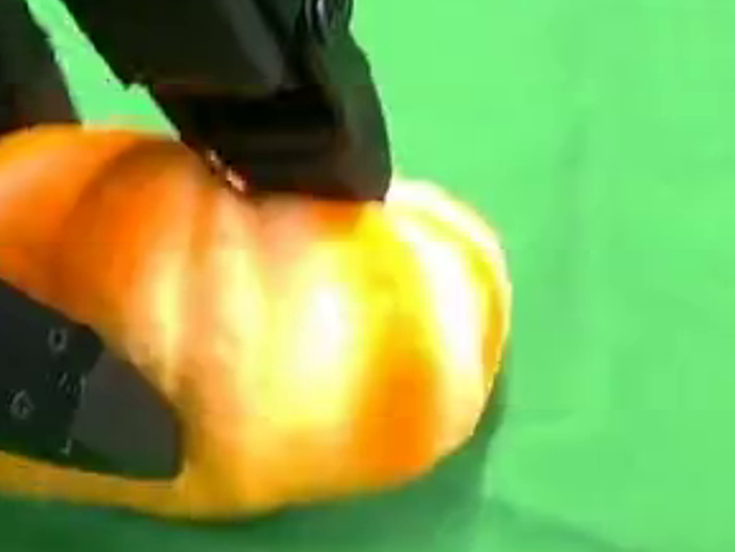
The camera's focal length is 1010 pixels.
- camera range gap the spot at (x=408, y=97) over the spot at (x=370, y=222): 14.3 cm
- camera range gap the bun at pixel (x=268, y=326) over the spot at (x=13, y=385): 3.6 cm
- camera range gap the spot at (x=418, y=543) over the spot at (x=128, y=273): 3.2 cm
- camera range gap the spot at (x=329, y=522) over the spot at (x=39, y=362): 5.8 cm
